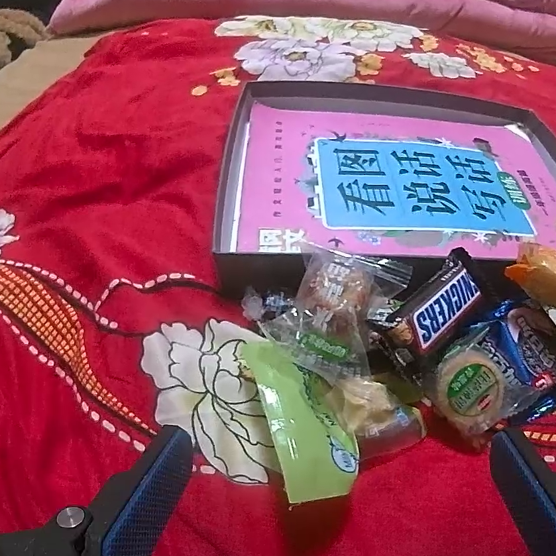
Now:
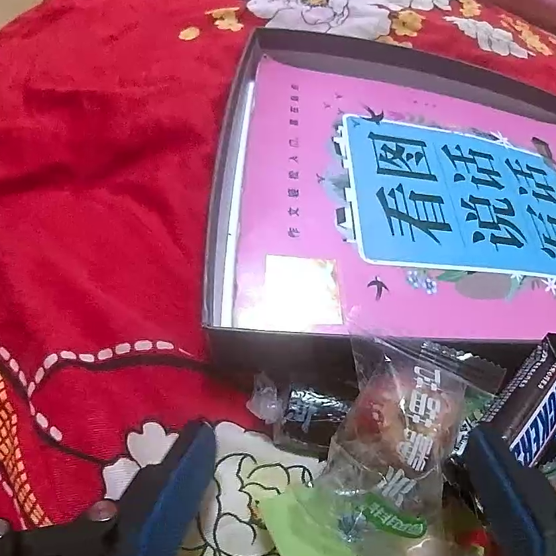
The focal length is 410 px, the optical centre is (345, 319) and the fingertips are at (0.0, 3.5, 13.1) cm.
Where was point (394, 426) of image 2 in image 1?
[321, 285]
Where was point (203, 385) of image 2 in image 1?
[212, 299]
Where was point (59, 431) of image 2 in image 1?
[116, 323]
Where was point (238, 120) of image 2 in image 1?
[238, 148]
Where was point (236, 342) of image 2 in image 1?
[234, 265]
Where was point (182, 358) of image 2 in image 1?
[199, 284]
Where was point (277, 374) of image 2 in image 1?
[261, 287]
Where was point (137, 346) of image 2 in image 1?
[171, 276]
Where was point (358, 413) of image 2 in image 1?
[302, 285]
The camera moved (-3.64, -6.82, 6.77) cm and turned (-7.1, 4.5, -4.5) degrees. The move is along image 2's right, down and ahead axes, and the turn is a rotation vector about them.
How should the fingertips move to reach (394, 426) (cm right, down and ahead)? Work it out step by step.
Match in image 1: (321, 285)
Lens distortion: small
With the camera's turn undone = (321, 285) rotated by (7.1, -4.5, 4.5) degrees = (293, 229)
Parallax in y = 229 − 426 = -197 px
Pixels from centre = 229 − 319 = -90 px
Depth = (focal length × move down − pixels from centre × move ahead) / parallax = (410 × (-6.82) − (-90) × 6.77) / (-197) = (-2796.2 − (-609.3)) / (-197) = -2186.9 / (-197) = 11.1 cm
Right of the camera = (x − centre x) × depth / focal length = (394 − 345) × 11.1 / 410 = 1.3 cm
Down from the camera = (y − centre y) × depth / focal length = (426 − 319) × 11.1 / 410 = 2.9 cm
Offset = (right, down, depth) − fingertips = (1.3, 2.9, 11.1) − (0.0, 3.5, 13.1) = (1.3, -0.6, -2.0) cm
Would closing now pinch that exact spot? maybe
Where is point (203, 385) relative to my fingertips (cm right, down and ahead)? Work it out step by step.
Match in image 1: (212, 299)
Lens distortion: small
With the camera's turn undone = (212, 299) rotated by (7.1, -4.5, 4.5) degrees = (177, 234)
Parallax in y = 234 − 385 = -151 px
Pixels from centre = 234 − 319 = -85 px
Depth = (focal length × move down − pixels from centre × move ahead) / parallax = (410 × (-6.82) − (-85) × 6.77) / (-151) = (-2796.2 − (-575.45)) / (-151) = -2220.75 / (-151) = 14.7 cm
Right of the camera ≈ -5.4 cm
Down from the camera ≈ 2.5 cm
Offset = (right, down, depth) − fingertips = (-5.4, 2.5, 14.7) − (0.0, 3.5, 13.1) = (-5.4, -1.0, 1.6) cm
Would closing now pinch that exact spot? no
